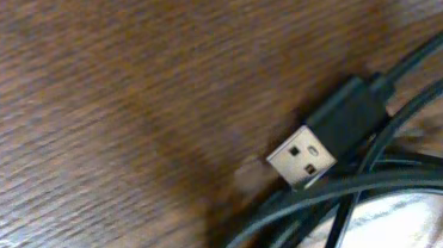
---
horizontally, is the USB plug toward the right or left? Right.
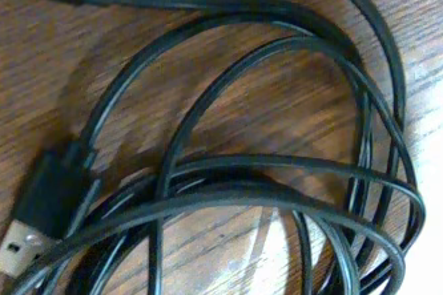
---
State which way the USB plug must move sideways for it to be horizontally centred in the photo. Right.
